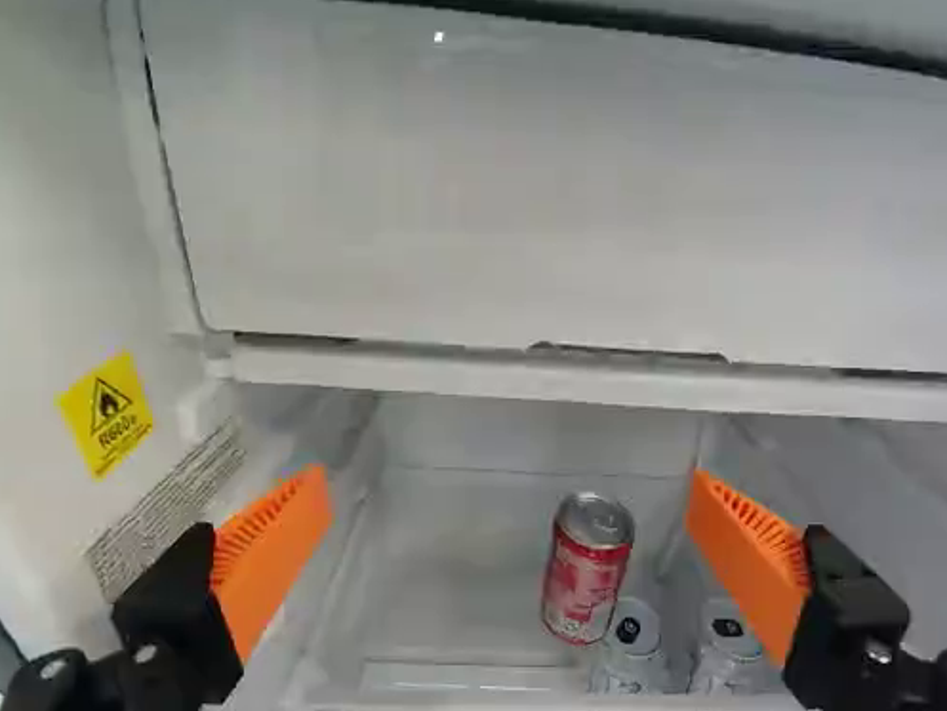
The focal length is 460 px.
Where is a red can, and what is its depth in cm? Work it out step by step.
Location: (585, 576)
Edge pixels: (574, 645), (599, 494)
Size in the image = √((599 - 574)² + (645 - 494)²) = 153 px
Real size ≈ 11.4 cm
Distance from the camera = focal length · real size / size in the image = 460 · 11.4 / 153 = 34.3 cm
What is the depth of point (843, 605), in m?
0.109
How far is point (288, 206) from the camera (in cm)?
15.0
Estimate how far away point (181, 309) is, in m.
0.168
